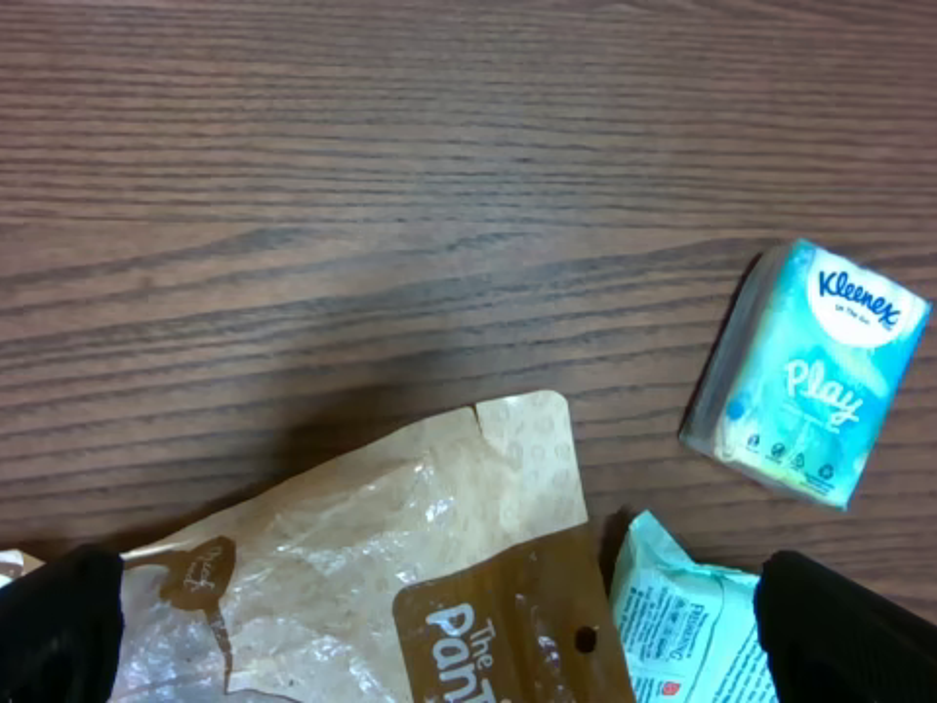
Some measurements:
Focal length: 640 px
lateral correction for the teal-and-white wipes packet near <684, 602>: 7 cm to the right.
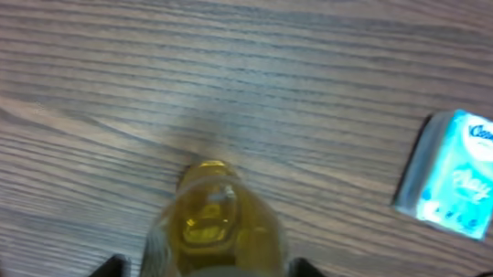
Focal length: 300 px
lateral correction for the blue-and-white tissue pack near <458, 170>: 15 cm to the right.
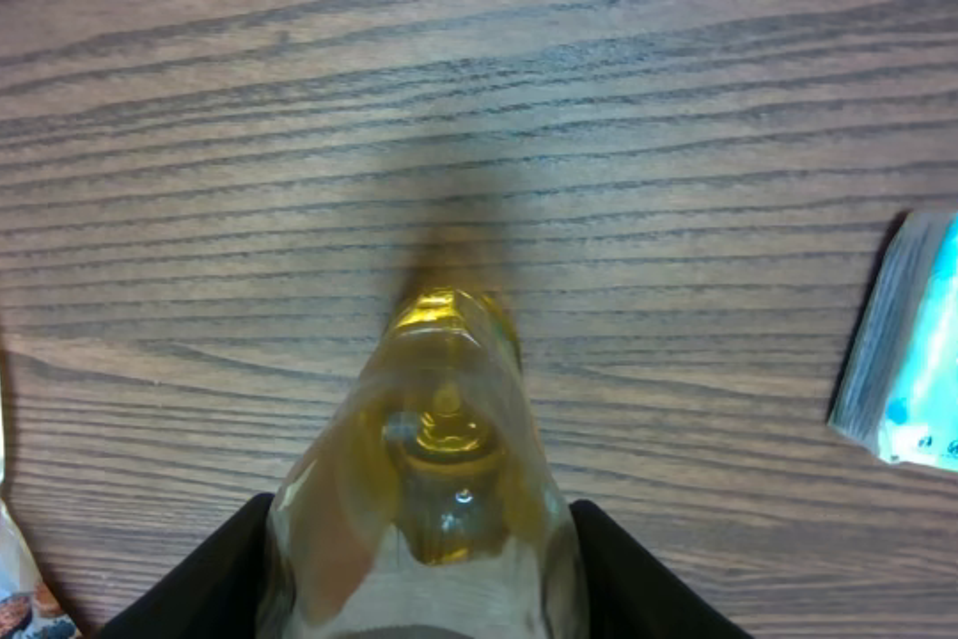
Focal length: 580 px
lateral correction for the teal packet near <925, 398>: 14 cm to the right.
